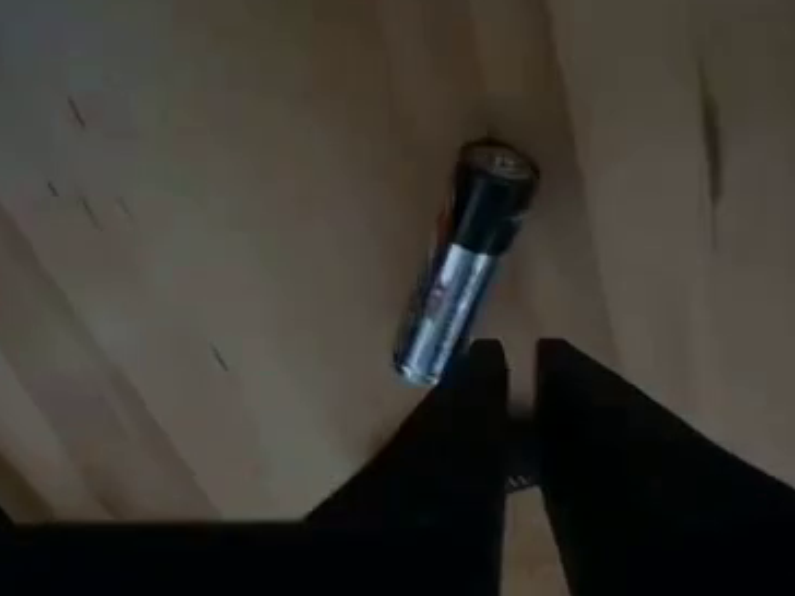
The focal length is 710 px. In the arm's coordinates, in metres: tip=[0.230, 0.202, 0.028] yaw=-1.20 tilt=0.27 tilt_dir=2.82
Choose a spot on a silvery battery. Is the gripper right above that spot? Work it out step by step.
Silvery battery: at (461, 265)
Going straight down, the gripper lands at: (535, 284)
Offset right in the picture ≈ -0.012 m
Offset up in the picture ≈ 0.007 m
Picture right, in the arm's axes = (cos(yaw), sin(yaw)) = (cos(-1.20), sin(-1.20)) = (0.362, -0.932)
Picture up, in the arm's axes = (-sin(yaw), cos(yaw)) = (0.932, 0.362)
Move = offset right × picture right + offset up × picture up = -0.012 × (0.362, -0.932) + 0.007 × (0.932, 0.362) = (0.002, 0.014) m
New position = tip + move = (0.230, 0.202) + (0.002, 0.014) = (0.232, 0.216) m
Length of the move = √(0.002² + 0.014²) = 0.014 m
Lined up (within 0.02 m)? 0.014 < 0.02, so yes
